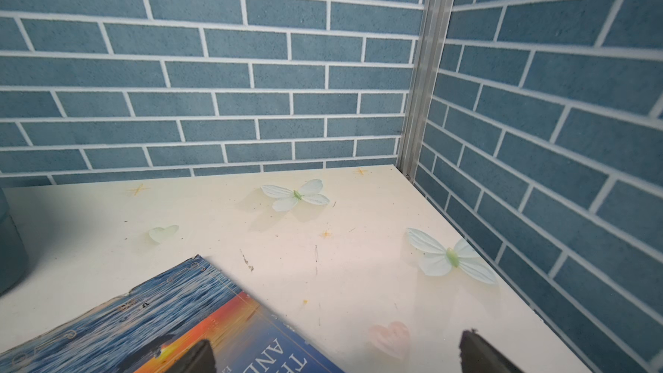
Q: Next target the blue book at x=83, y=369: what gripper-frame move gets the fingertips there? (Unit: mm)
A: left by 179 mm, down by 91 mm, forward by 47 mm
